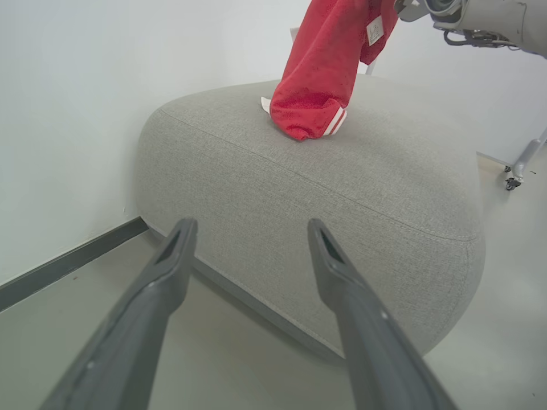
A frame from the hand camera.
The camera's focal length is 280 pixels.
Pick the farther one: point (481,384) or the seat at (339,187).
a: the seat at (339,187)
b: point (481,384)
b
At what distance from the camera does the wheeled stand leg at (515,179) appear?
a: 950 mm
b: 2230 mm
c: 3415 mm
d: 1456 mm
d
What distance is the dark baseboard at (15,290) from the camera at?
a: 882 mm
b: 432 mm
b
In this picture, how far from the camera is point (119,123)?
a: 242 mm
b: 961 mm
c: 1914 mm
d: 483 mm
d
